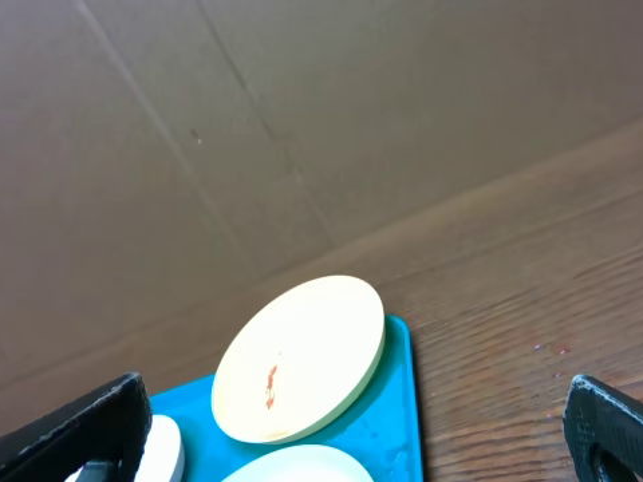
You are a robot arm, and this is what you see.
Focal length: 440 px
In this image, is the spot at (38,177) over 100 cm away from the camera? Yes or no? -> no
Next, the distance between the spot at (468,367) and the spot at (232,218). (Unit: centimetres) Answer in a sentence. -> Taking depth into account, the spot at (468,367) and the spot at (232,218) are 43.8 cm apart.
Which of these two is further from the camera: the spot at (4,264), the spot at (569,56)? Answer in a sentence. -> Of the pair the spot at (4,264) and the spot at (569,56), the one farther out is the spot at (4,264).
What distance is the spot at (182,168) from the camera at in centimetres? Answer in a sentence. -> The distance between the lens and the spot at (182,168) is 64.4 cm.
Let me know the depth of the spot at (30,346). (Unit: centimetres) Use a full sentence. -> The distance between the camera and the spot at (30,346) comes out to 84.2 cm.
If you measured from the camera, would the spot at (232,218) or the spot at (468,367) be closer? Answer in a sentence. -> Out of the spot at (232,218) and the spot at (468,367), closest to the camera is the spot at (468,367).
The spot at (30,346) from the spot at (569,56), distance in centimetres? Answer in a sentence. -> A string stretched from the spot at (30,346) to the spot at (569,56) would measure 99.8 cm.
